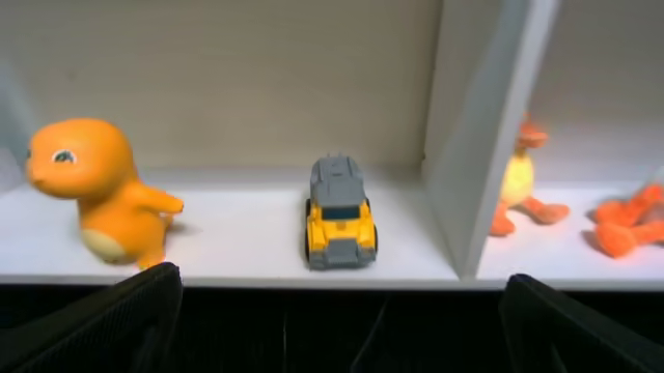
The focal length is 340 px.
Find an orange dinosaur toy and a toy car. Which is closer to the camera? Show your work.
Orange dinosaur toy: at (81, 169), depth ≈ 23.0 cm
Toy car: at (339, 232), depth ≈ 26.6 cm
Compare the depths: 23.0 < 26.6
Closer to the camera: orange dinosaur toy
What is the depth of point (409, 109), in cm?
39.7
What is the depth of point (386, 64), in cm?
37.1
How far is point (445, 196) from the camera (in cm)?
31.3
